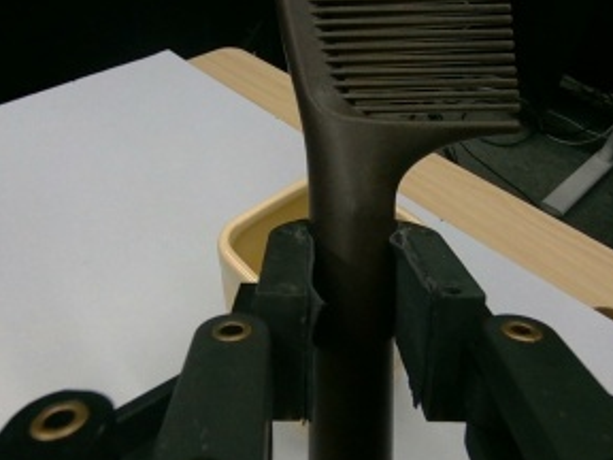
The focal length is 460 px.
- whether the spot at pixel x=533, y=84 is farther from the viewer than the spot at pixel x=45, y=350
- yes
- Which of these is closer to the viewer: the spot at pixel x=479, y=109 or the spot at pixel x=428, y=205?
- From the camera's viewpoint, the closer of the spot at pixel x=479, y=109 and the spot at pixel x=428, y=205 is the spot at pixel x=479, y=109.
- The spot at pixel x=275, y=282 — depth?
- The distance between the camera and the spot at pixel x=275, y=282 comes out to 7.9cm.
- How far apart are the spot at pixel x=560, y=207 and the spot at pixel x=479, y=109 in real space, point to point?
- The 3D distance between the spot at pixel x=560, y=207 and the spot at pixel x=479, y=109 comes to 146.4cm.
- the spot at pixel x=250, y=260 further than 50cm from cam
- no
- Estimate depth: the spot at pixel x=560, y=207.
- The distance between the lens and the spot at pixel x=560, y=207 is 136.7cm.
